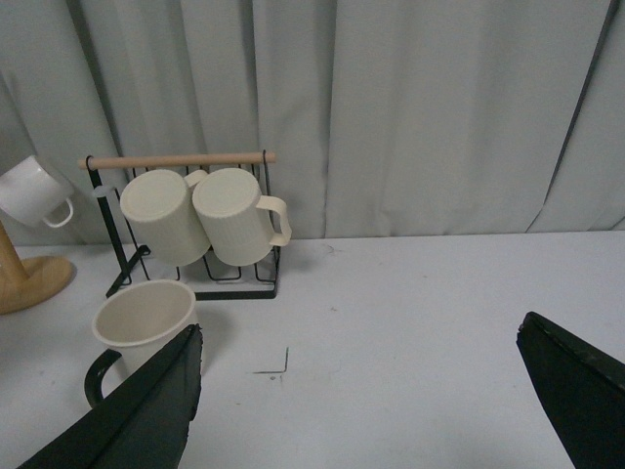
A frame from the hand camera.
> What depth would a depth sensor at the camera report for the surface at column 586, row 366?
approx. 0.077 m
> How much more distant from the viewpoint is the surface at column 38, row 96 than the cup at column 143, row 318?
approx. 0.068 m
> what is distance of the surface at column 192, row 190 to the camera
approx. 0.446 m
